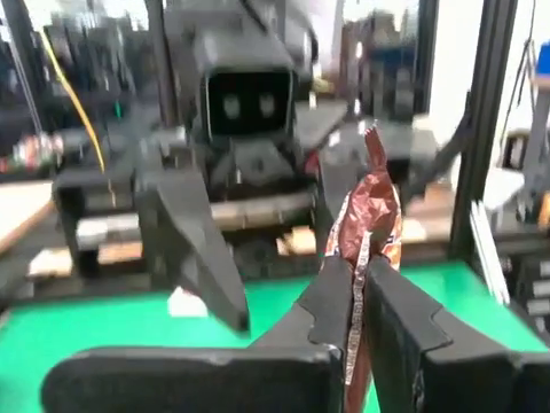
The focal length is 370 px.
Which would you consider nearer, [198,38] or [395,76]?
[198,38]

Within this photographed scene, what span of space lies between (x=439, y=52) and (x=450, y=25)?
0.214 meters

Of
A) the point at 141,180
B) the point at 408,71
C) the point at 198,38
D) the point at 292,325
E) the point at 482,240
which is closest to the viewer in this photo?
the point at 292,325

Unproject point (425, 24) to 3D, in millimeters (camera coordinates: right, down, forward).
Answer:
(1276, -1538, 3020)

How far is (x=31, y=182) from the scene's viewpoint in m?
1.690

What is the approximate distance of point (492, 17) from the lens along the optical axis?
0.461 metres

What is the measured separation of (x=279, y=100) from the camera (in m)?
0.195

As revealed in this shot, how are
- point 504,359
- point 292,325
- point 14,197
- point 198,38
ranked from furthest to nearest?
1. point 14,197
2. point 198,38
3. point 292,325
4. point 504,359

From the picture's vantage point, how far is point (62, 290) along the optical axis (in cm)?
60.6

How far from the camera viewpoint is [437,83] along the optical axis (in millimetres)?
3139

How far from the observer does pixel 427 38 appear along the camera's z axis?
119.85 inches

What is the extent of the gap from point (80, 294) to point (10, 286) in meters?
0.124

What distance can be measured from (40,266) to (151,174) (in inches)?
24.67

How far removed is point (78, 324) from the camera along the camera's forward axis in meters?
0.543

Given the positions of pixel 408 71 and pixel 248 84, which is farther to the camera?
pixel 408 71

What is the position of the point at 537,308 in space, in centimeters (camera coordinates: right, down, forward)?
(49.2, 19.0, 64.2)

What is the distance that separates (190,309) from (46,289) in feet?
0.806

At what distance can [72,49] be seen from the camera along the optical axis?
10.497 ft

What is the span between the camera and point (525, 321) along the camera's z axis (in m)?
0.470

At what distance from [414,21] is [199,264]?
3.523m

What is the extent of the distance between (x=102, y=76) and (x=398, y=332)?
3758 mm

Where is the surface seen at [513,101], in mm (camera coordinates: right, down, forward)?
(1973, -868, 2868)

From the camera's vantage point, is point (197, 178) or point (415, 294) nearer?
point (415, 294)
